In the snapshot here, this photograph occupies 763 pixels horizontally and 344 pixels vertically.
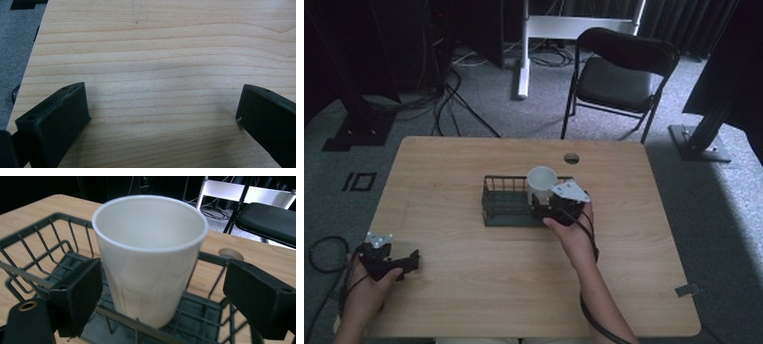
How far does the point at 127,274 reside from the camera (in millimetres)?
88

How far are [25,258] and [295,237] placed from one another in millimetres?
1009

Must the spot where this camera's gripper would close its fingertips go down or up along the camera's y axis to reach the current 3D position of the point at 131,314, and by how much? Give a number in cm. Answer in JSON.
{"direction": "down", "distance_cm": 3.7}

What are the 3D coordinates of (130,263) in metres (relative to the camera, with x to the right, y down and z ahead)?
(-0.009, 0.002, 0.080)

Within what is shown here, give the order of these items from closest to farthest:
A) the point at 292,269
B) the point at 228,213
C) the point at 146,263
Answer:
the point at 146,263
the point at 292,269
the point at 228,213

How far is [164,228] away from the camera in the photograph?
0.429 ft

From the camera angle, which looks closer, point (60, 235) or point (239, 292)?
point (239, 292)

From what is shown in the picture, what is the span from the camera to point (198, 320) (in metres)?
0.17

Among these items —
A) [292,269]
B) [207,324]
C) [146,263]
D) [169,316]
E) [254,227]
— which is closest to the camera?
[146,263]

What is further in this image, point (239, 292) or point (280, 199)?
point (280, 199)

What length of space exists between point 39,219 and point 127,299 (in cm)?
39.8

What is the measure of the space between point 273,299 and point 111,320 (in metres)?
0.16

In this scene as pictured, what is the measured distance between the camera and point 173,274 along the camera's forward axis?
88mm

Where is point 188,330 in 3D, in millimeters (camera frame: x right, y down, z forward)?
(42, 73, 155)

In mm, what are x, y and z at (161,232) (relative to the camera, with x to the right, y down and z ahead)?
(12, -24, 133)

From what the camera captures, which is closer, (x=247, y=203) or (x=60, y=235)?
(x=60, y=235)

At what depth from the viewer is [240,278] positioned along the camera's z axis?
7.9 cm

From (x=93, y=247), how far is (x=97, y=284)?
9.75 inches

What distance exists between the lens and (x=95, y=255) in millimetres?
296

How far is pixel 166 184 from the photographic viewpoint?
179.9 centimetres

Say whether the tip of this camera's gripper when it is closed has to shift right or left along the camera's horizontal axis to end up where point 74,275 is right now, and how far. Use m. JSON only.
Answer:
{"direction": "left", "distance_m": 0.043}

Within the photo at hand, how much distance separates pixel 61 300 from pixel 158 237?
0.10 meters

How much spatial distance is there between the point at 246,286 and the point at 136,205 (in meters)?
0.09

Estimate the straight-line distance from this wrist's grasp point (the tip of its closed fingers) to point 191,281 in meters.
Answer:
0.16

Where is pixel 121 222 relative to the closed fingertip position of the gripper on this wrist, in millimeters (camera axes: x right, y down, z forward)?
(-30, -37, 11)

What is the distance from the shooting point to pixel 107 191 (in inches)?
52.59

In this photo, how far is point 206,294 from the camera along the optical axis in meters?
0.24
